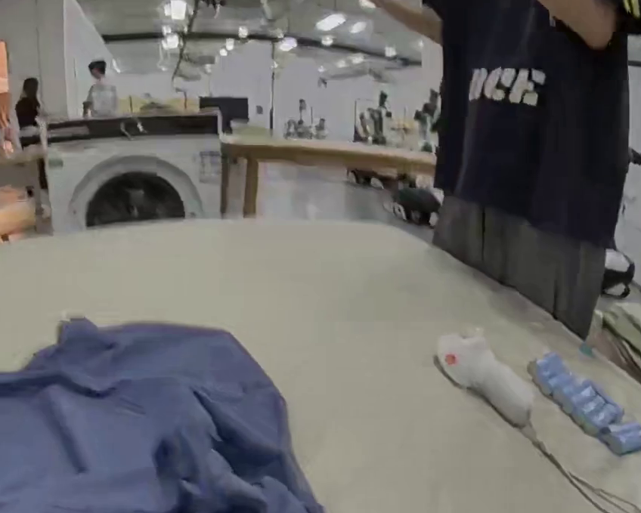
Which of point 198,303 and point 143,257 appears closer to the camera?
point 198,303

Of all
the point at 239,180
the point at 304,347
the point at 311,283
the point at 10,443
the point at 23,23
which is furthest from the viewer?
the point at 23,23

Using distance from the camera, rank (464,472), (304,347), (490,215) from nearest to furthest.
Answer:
1. (464,472)
2. (304,347)
3. (490,215)

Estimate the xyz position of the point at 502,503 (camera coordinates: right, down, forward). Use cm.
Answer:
(15.0, 16.8, 27.7)

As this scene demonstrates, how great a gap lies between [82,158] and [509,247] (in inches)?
48.60

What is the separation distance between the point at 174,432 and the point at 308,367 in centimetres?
17.4

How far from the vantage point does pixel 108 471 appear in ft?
0.751

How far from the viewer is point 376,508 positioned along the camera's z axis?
258 millimetres

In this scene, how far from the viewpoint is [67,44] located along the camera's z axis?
5.134 m

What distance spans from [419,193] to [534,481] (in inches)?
160.27

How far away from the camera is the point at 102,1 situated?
21.244 ft

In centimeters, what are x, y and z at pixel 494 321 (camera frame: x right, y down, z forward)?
(26.1, 8.0, 61.5)

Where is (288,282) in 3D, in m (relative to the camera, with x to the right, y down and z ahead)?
(-0.047, 0.038, 0.641)

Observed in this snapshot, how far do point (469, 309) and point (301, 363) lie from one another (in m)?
0.334

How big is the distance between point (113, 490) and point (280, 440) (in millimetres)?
126

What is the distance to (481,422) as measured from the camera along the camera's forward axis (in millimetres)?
371

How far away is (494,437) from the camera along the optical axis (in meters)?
0.353

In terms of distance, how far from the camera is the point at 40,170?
4.321 feet

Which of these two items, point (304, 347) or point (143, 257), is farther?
point (143, 257)

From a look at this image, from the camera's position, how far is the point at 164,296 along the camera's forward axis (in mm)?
540

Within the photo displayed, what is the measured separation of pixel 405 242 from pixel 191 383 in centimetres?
72.9

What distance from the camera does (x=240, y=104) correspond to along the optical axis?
25.061ft

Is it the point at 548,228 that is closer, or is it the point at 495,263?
the point at 548,228
